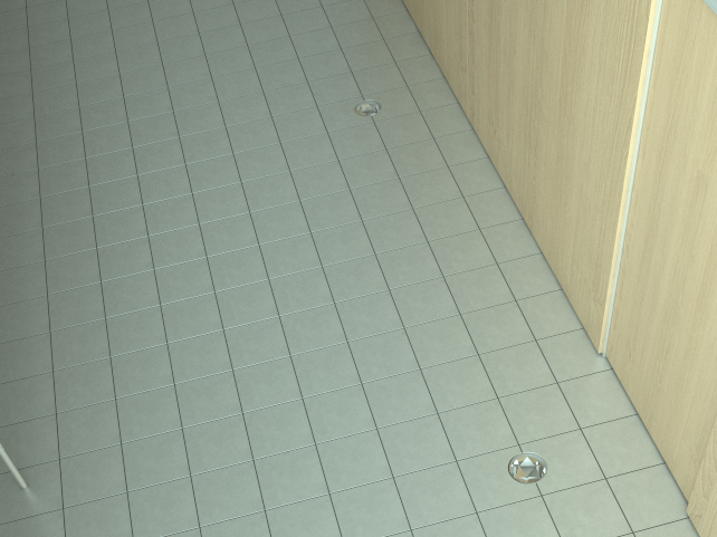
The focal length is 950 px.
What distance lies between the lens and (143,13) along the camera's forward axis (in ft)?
26.9

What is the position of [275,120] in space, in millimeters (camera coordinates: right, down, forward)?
(-566, -973, 6917)

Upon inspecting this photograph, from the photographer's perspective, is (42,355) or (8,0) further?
(8,0)

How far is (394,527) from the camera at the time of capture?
4317 millimetres

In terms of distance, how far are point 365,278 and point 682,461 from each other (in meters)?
2.16

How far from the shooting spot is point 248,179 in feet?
21.2

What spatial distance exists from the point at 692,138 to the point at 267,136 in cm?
362

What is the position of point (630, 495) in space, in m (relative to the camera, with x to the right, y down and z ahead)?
(1.28, 1.05, 4.33)

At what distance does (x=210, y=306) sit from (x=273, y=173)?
1236 mm

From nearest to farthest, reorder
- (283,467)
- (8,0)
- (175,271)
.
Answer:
(283,467)
(175,271)
(8,0)

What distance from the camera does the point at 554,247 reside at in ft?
17.7

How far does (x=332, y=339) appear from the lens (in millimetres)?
5288

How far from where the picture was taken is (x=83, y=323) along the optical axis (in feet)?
18.3

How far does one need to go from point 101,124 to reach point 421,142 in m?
2.28

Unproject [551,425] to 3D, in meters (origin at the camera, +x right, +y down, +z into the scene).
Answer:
(0.96, 0.78, 4.68)

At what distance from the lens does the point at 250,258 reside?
19.2 feet

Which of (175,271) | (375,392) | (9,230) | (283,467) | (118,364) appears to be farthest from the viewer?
(9,230)

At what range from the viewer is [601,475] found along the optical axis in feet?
14.5

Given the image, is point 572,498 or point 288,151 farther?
point 288,151

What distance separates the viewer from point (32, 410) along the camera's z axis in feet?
16.8

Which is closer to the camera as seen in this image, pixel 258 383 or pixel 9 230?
pixel 258 383

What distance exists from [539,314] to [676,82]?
179cm

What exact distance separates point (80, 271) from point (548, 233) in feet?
9.15
